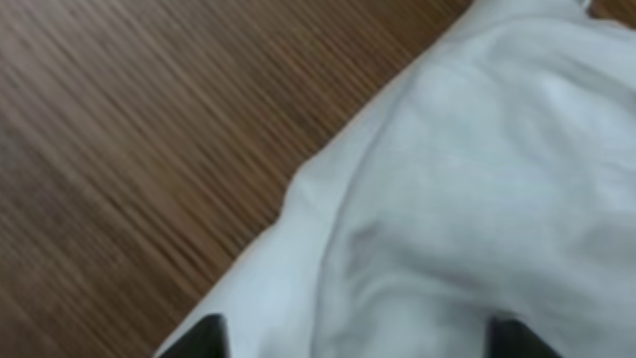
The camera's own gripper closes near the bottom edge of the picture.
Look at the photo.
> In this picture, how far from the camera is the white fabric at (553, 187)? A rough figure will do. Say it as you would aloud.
eighty-nine millimetres
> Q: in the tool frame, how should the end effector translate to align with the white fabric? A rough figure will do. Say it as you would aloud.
right twenty-seven millimetres and up twenty-five millimetres
